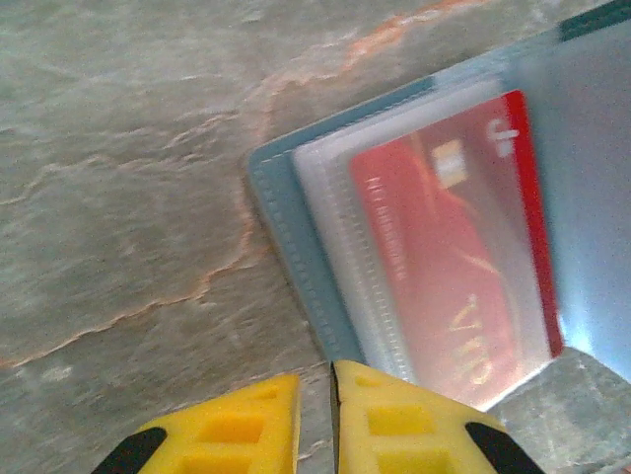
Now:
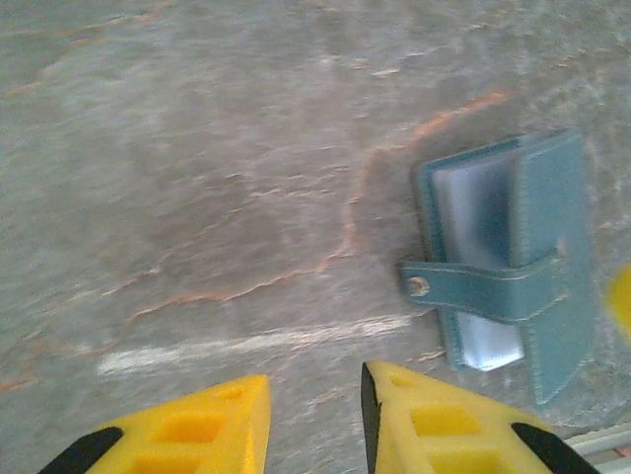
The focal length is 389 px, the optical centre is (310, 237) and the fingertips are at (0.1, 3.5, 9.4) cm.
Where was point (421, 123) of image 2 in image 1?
[362, 36]
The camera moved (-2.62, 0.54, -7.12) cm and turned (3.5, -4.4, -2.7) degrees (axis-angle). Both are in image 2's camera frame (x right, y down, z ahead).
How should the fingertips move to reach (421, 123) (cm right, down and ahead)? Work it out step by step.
In image 1: (362, 36)
Lens distortion: small
Corrected for the turn = (362, 36) rotated by (-3.5, 4.4, 2.7) degrees = (400, 66)
Disparity in y = 66 − 123 = -57 px
Pixels from centre = 66 − 237 = -171 px
Depth = (focal length × move down − pixels from centre × move ahead) ÷ disparity = (389 × 0.54 − (-171) × (-7.12)) ÷ (-57) = (210.06 − 1217.52) ÷ (-57) = -1007.46 ÷ (-57) = 17.7 cm
Right of the camera = (x − centre x) × depth ÷ focal length = (421 − 310) × 17.7 ÷ 389 = 5.1 cm
Down from the camera = (y − centre y) × depth ÷ focal length = (123 − 237) × 17.7 ÷ 389 = -5.2 cm
Offset = (right, down, depth) − fingertips = (5.1, -5.2, 17.7) − (0.1, 3.5, 9.4) = (5.0, -8.7, 8.3) cm
Between the fingers? no
